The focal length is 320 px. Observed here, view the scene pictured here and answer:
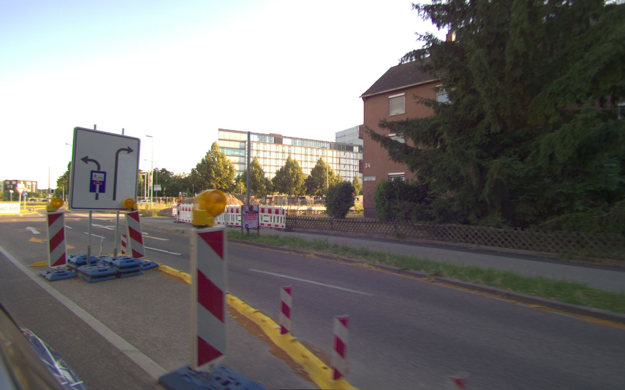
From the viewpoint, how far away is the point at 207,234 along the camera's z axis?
45.8 ft

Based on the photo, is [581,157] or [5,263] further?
[581,157]

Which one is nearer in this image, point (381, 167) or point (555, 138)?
point (555, 138)

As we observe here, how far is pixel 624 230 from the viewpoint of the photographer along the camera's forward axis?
7.70 metres

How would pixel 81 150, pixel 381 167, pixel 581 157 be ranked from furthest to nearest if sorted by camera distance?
pixel 381 167
pixel 581 157
pixel 81 150

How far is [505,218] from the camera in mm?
9104

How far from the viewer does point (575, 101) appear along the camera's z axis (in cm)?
879

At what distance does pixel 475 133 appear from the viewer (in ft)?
38.7

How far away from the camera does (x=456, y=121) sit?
13083 millimetres

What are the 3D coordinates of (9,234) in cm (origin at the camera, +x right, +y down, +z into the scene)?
(-1352, 180, 1476)

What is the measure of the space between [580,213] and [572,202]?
0.86 m

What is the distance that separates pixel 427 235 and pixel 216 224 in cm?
1049

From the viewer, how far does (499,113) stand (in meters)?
10.6

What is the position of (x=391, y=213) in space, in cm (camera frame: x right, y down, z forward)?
(452, 101, 1757)

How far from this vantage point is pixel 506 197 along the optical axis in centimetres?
1023

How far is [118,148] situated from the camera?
6.89 metres

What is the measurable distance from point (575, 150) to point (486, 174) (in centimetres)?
262

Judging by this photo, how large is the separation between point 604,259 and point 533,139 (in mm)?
5670

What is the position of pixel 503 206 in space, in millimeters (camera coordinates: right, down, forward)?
(5889, 359, 9757)

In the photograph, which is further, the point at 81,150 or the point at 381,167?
the point at 381,167

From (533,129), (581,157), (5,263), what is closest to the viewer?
(5,263)

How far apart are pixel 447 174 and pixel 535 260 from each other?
4.76 m

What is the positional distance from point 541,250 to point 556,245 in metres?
0.36
